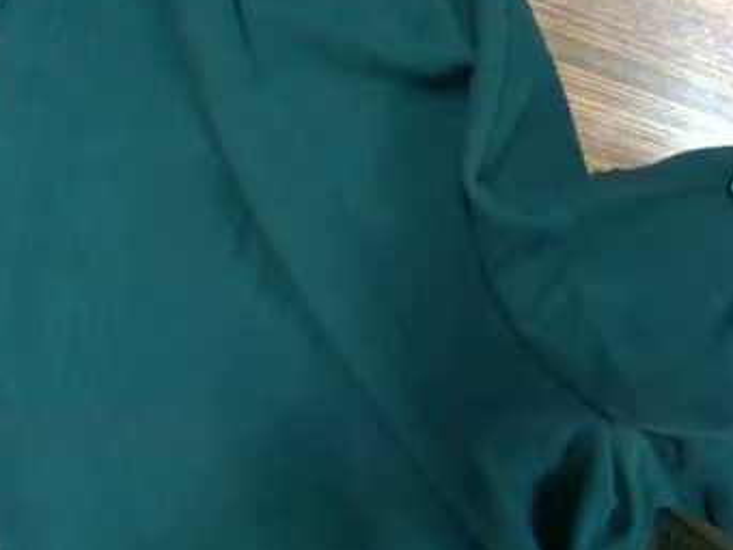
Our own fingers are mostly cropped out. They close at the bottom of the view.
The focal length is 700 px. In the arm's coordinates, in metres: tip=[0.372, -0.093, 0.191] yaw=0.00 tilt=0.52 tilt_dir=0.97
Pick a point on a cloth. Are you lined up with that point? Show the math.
Cloth: pixel (348, 354)
Going straight down, the gripper lands at: (174, 358)
Error right in the image ≈ 0.075 m
Error up in the image ≈ 0.000 m
Image right, in the arm's axes = (cos(yaw), sin(yaw)) = (cos(0.00), sin(0.00)) = (1.000, 0.000)
Image up, in the arm's axes = (-sin(yaw), cos(yaw)) = (0.000, 1.000)
Move = error right × image right + error up × image up = 0.075 × (1.000, 0.000) + 0.000 × (0.000, 1.000) = (0.075, 0.000) m
Goal = tip + move = (0.372, -0.093) + (0.075, 0.000) = (0.447, -0.093) m
Length of the move = √(0.075² + 0.000²) = 0.075 m
Lined up (within 0.02 m)? 0.075 ≥ 0.02, so no
